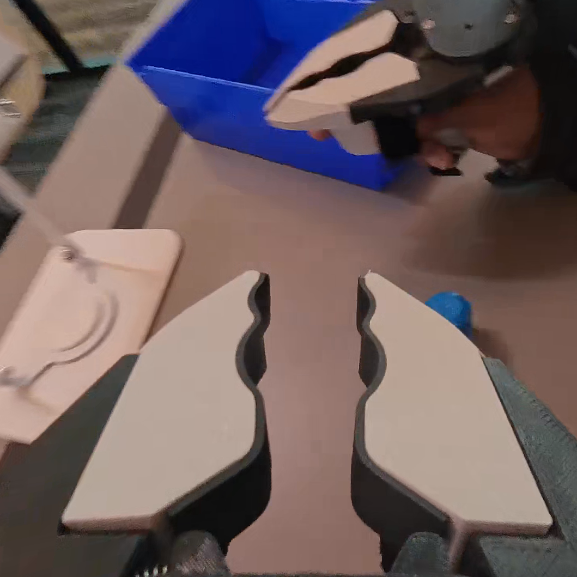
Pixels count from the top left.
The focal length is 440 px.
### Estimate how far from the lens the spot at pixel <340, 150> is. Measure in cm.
38.3 cm.

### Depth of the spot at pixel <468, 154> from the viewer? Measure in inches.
15.8 in.

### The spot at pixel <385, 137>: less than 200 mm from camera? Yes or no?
No.

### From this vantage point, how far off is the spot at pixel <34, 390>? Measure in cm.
41.5 cm.

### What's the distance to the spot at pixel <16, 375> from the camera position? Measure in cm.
42.8 cm.

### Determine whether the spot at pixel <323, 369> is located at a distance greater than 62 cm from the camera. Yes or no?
No.

